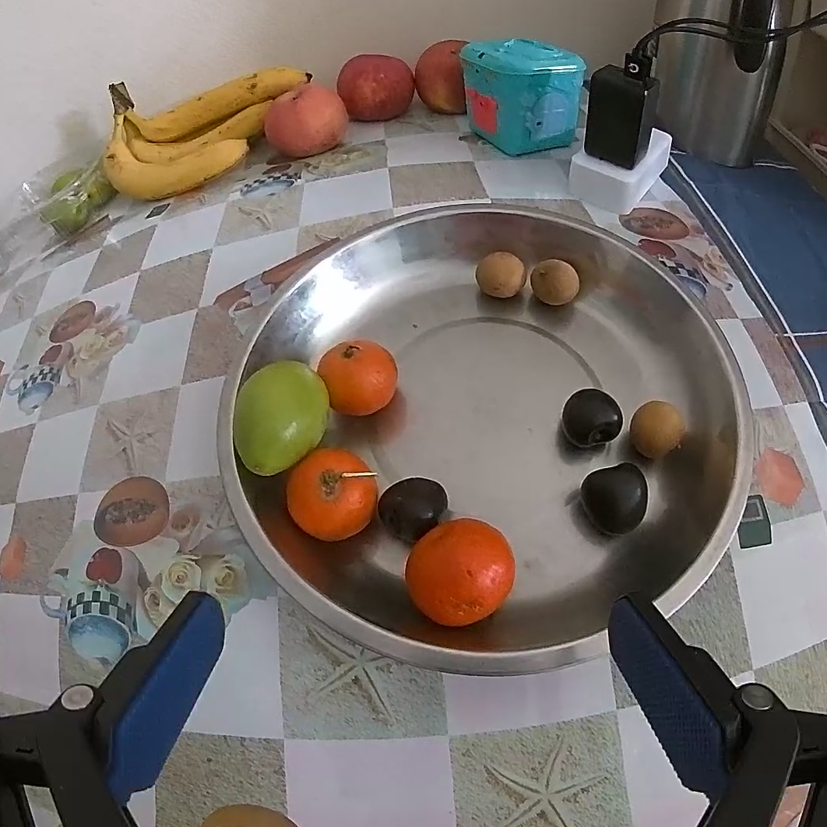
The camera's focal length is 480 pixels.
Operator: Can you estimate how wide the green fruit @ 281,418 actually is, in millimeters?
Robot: Somewhere near 39 mm.
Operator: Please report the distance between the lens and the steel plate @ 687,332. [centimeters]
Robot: 19.8 cm from the camera.
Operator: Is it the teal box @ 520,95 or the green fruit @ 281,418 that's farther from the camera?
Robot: The teal box is the more distant one.
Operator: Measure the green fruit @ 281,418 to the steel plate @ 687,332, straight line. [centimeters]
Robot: ~19.0 cm
